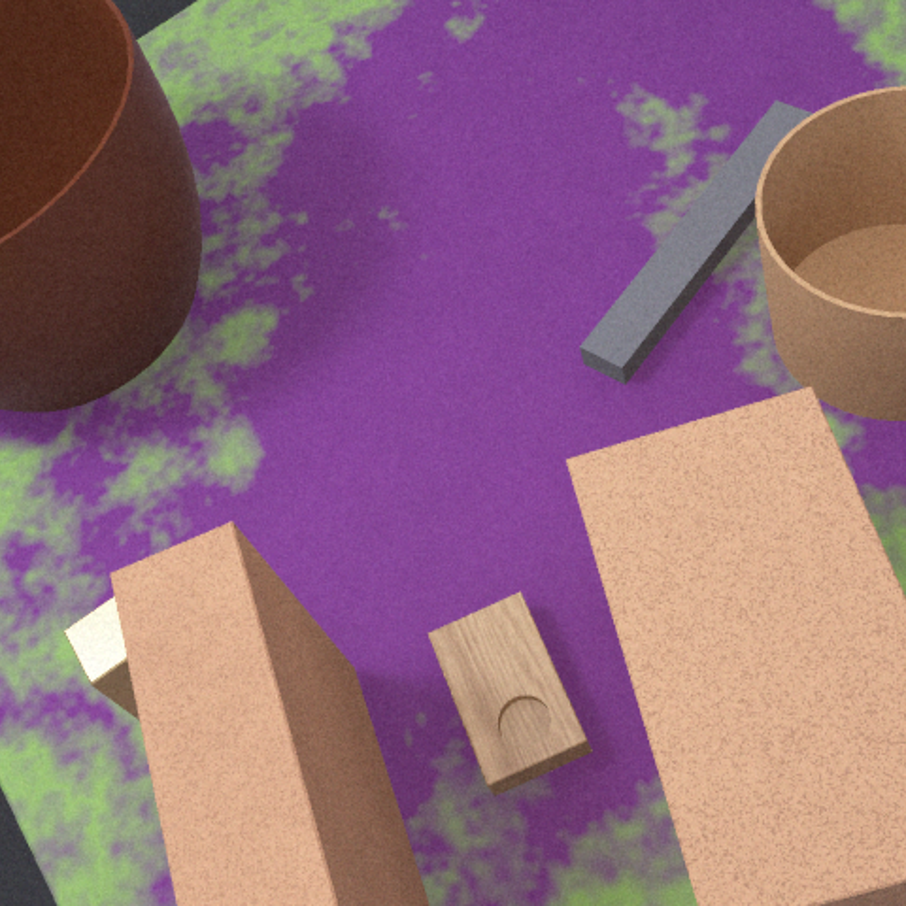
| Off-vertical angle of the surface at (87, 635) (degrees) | 90 |
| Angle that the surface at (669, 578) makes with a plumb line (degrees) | 90 |
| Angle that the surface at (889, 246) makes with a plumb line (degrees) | 90 |
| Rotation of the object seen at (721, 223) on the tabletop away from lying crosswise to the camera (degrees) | 52 |
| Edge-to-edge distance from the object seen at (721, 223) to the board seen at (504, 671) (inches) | 5 |
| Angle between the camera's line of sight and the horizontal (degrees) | 56 |
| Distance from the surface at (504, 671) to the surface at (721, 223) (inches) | 10 |
